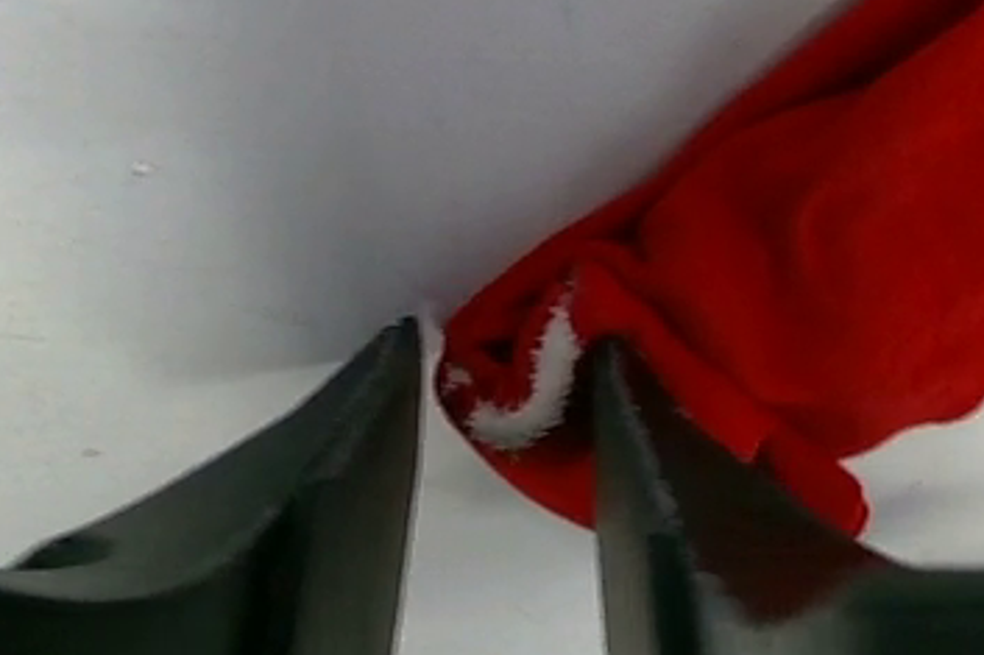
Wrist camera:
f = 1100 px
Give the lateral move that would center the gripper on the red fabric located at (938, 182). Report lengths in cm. That's 6.1 cm to the right.
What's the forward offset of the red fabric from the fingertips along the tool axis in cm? About 2.2 cm along the axis.
